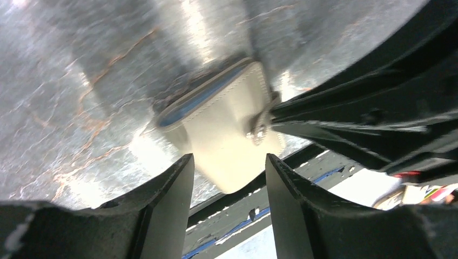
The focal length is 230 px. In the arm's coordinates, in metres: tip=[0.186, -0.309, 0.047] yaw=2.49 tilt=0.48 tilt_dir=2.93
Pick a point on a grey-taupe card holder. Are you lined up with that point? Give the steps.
Grey-taupe card holder: pixel (209, 123)
Going straight down, the gripper lands at: (215, 137)
Offset right in the picture ≈ -0.004 m
Offset up in the picture ≈ 0.013 m
Picture right, in the arm's axes = (cos(yaw), sin(yaw)) = (cos(2.49), sin(2.49)) = (-0.795, 0.606)
Picture up, in the arm's axes = (-sin(yaw), cos(yaw)) = (-0.606, -0.795)
Move = offset right * picture right + offset up * picture up = -0.004 * (-0.795, 0.606) + 0.013 * (-0.606, -0.795) = (-0.005, -0.013) m
New position = tip + move = (0.186, -0.309) + (-0.005, -0.013) = (0.181, -0.322) m
Length of the move = sqrt((-0.005)^2 + (-0.013)^2) = 0.014 m
Lined up (within 0.02 m)? 0.014 < 0.02, so yes
